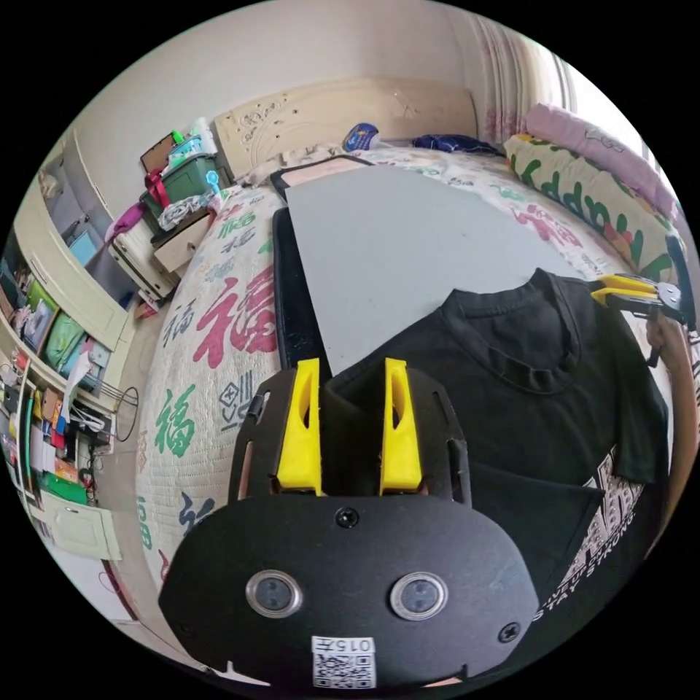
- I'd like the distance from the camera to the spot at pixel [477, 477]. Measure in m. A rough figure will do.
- The depth is 0.15 m.
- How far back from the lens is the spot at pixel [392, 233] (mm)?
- Looks like 360 mm.
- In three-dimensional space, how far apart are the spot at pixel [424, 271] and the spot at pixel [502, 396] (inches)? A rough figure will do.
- Estimated: 8 in.
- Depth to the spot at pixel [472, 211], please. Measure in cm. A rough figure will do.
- The spot at pixel [472, 211] sits about 39 cm away.
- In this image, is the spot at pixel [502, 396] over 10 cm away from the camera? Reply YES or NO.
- YES
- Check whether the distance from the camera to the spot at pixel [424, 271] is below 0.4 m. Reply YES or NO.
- YES
